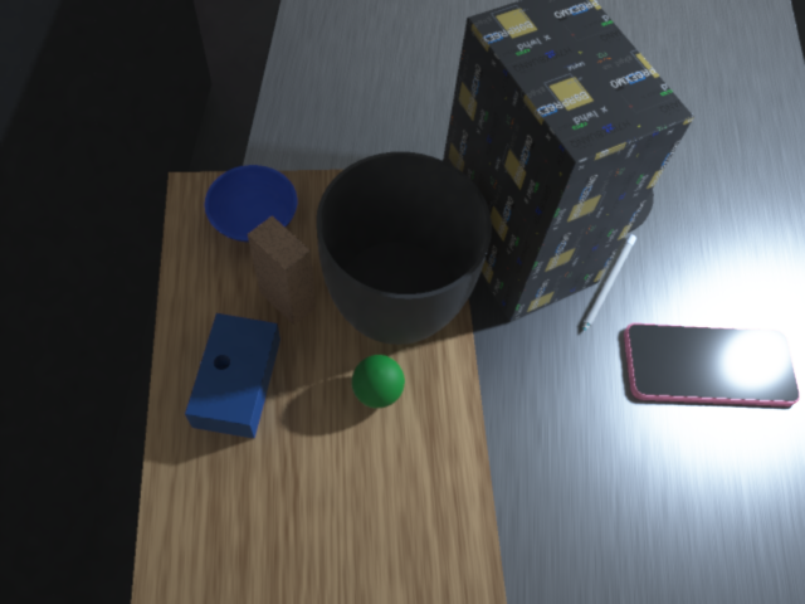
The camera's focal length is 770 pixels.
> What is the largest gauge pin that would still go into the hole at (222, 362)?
0.5 in
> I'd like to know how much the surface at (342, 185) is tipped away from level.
89 degrees
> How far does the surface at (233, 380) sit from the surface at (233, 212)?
7.1 in
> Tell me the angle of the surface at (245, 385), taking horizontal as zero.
0 degrees
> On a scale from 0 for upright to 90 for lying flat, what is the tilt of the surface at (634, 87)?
90 degrees
